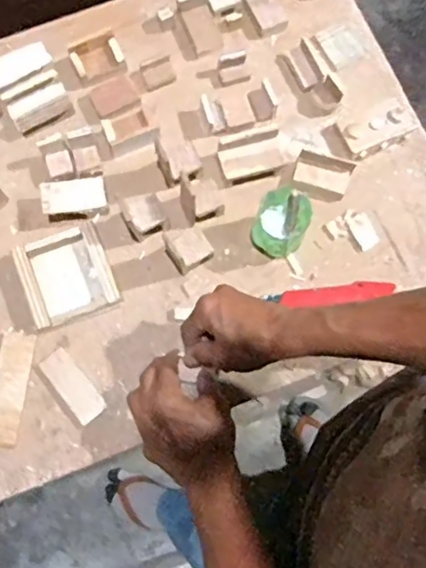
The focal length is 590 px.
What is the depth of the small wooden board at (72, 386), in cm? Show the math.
Edge pixels: (49, 354), (96, 417)
Physical span ≈ 8.4 cm
Apparent span = √((96 − 49)² + (417 − 354)²) = 79 px
Distance = focal length × physical span / apparent span = 590 × 8.4 / 79 = 62.7 cm
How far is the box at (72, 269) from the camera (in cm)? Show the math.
Edge pixels: (24, 290), (108, 261)
Physical span ≈ 9.9 cm
Apparent span = √((108 − 24)² + (290 − 261)²) = 89 px
Distance = focal length × physical span / apparent span = 590 × 9.9 / 89 = 65.6 cm
